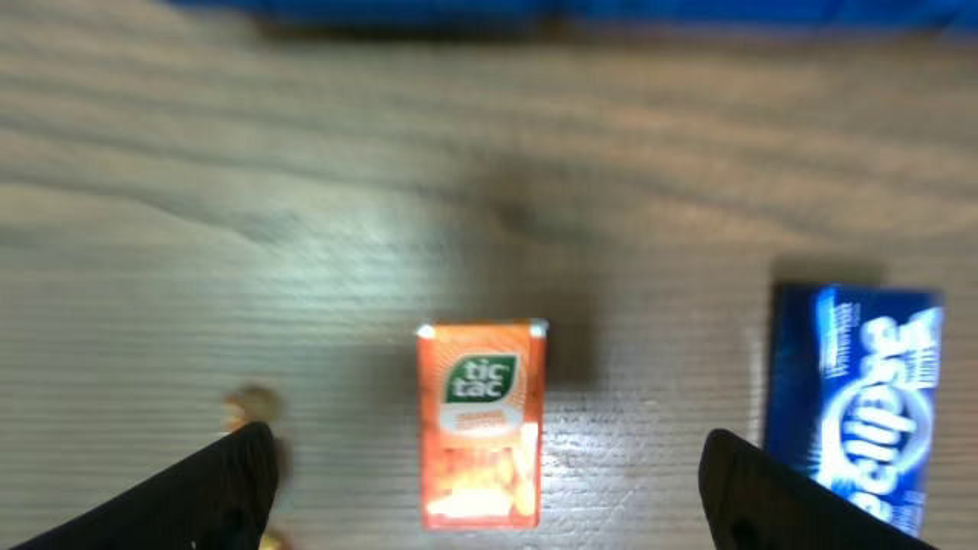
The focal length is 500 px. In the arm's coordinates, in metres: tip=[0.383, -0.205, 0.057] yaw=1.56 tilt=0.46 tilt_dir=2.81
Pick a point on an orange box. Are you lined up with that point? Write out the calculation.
Orange box: at (480, 359)
Going straight down, the gripper lands at: (464, 392)
Gap right in the image: about 0.004 m
Gap up in the image: about 0.010 m
Image right, in the arm's axes = (cos(yaw), sin(yaw)) = (cos(1.56), sin(1.56)) = (0.011, 1.000)
Image up, in the arm's axes = (-sin(yaw), cos(yaw)) = (-1.000, 0.011)
Move = gap right * image right + gap up * image up = 0.004 * (0.011, 1.000) + 0.010 * (-1.000, 0.011) = (-0.010, 0.004) m
New position = tip + move = (0.383, -0.205) + (-0.010, 0.004) = (0.373, -0.201) m
Length of the move = sqrt((-0.010)^2 + 0.004^2) = 0.011 m
Lined up (within 0.02 m)? 0.011 < 0.02, so yes
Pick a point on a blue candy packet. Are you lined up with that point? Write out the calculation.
Blue candy packet: at (858, 333)
Going straight down, the gripper lands at: (464, 392)
Gap right in the image: about 0.115 m
Gap up in the image: about 0.018 m
Image right, in the arm's axes = (cos(yaw), sin(yaw)) = (cos(1.56), sin(1.56)) = (0.011, 1.000)
Image up, in the arm's axes = (-sin(yaw), cos(yaw)) = (-1.000, 0.011)
Move = gap right * image right + gap up * image up = 0.115 * (0.011, 1.000) + 0.018 * (-1.000, 0.011) = (-0.017, 0.115) m
New position = tip + move = (0.383, -0.205) + (-0.017, 0.115) = (0.366, -0.090) m
Length of the move = sqrt((-0.017)^2 + 0.115^2) = 0.116 m
Lined up (within 0.02 m)? 0.116 >= 0.02, so no
